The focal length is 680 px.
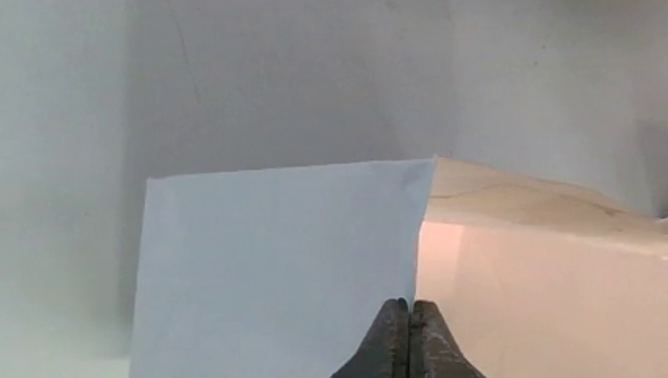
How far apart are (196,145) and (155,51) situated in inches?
2.66

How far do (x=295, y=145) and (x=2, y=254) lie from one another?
0.617 ft

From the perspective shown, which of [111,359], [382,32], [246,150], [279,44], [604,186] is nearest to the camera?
[111,359]

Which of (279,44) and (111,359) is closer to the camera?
(111,359)

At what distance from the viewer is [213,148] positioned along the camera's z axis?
1.496 feet

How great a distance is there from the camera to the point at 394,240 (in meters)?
0.15

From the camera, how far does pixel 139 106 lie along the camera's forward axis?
0.45 metres

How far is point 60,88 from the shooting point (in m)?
0.43

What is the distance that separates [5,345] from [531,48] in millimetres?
450

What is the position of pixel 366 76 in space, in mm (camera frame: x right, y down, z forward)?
(26, -83, 512)

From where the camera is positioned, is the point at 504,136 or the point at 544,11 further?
the point at 544,11

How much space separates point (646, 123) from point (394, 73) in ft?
0.85

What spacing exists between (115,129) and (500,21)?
1.066 feet

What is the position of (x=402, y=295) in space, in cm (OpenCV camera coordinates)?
(1.5, 2.3, 14.6)

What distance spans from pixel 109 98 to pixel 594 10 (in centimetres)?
43.5

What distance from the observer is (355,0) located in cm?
52.9

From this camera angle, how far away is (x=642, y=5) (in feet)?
2.12

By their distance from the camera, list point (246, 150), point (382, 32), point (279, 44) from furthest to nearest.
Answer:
1. point (382, 32)
2. point (279, 44)
3. point (246, 150)

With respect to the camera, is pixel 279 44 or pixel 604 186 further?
pixel 604 186

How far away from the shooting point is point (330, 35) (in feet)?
1.68

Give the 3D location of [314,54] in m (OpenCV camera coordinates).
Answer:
(-0.012, -0.097, 0.503)

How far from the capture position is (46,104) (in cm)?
42.9

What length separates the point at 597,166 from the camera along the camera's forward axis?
0.57m
